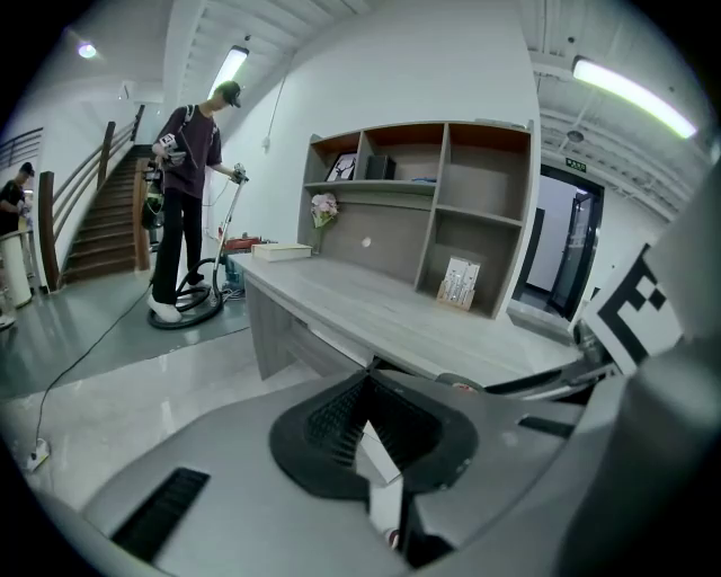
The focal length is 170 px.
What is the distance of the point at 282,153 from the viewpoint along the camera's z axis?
1.093 meters

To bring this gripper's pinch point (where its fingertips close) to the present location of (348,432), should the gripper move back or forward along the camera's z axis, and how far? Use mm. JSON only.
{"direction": "back", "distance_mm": 29}

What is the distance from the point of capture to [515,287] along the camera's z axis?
1.566ft

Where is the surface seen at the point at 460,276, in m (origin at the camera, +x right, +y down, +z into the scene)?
(0.287, -0.034, 0.465)

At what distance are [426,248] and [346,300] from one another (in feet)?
0.946

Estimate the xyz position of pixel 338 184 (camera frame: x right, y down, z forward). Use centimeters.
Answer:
(-10.1, -41.9, 61.9)

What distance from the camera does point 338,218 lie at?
0.806 m

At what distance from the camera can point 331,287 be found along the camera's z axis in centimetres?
45.2

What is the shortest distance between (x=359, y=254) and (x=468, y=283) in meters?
0.483

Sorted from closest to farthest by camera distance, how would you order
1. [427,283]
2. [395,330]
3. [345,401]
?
[345,401]
[395,330]
[427,283]

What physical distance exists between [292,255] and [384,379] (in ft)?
2.261

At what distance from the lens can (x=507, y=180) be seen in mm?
398

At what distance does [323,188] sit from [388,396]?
0.838 m

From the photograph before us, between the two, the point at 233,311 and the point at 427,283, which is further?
the point at 233,311

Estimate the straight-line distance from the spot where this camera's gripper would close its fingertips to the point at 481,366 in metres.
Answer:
0.229

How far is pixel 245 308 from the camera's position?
1.012m

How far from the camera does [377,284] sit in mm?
540

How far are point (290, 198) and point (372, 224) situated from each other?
31.08 inches

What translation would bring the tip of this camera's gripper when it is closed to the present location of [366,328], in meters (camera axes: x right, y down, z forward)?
(-0.002, 0.018, 0.184)

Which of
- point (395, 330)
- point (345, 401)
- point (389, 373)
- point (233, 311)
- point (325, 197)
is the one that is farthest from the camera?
point (233, 311)

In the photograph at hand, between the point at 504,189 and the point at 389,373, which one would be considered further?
the point at 504,189

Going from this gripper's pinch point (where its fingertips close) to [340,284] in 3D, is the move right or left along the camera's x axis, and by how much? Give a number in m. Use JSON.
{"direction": "left", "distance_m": 0.073}

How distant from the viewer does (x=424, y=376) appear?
222mm

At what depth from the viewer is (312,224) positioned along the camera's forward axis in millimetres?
791

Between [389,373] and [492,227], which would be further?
[492,227]

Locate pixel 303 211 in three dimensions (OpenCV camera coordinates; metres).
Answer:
(-0.291, -0.373, 0.759)

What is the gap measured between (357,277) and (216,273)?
116.7 centimetres
